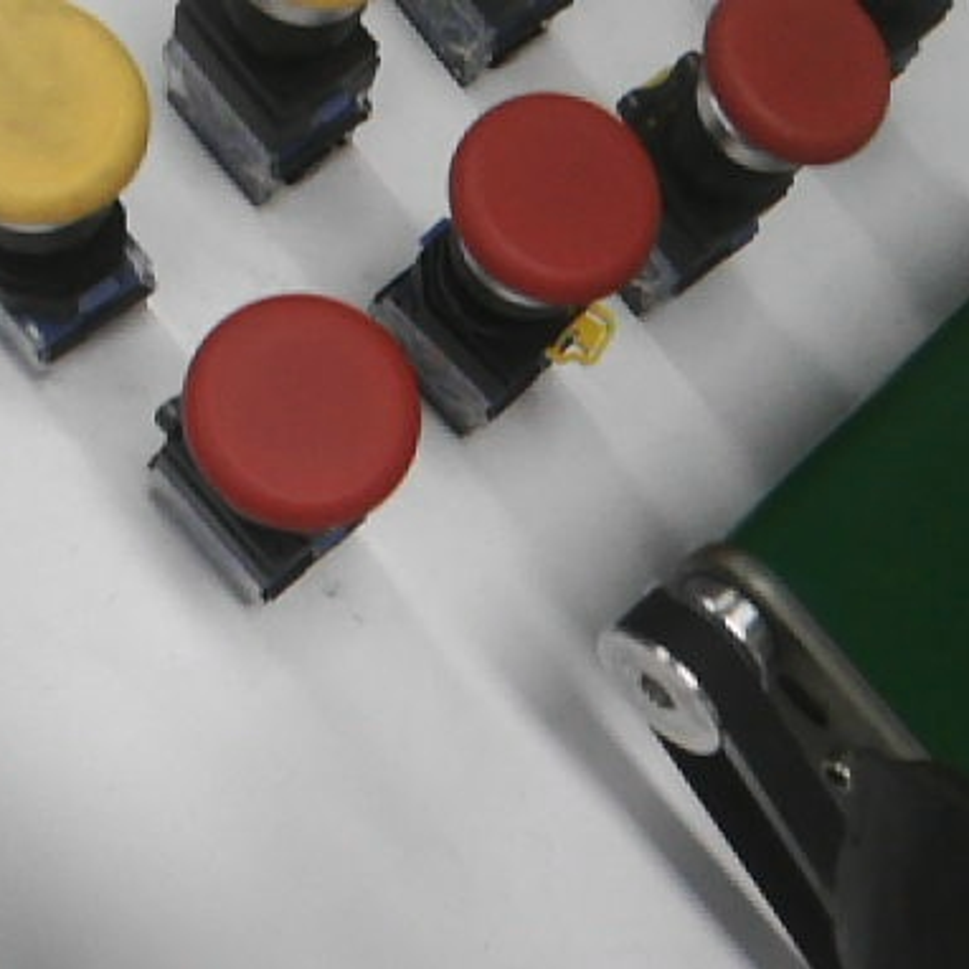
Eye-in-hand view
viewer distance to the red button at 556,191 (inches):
8
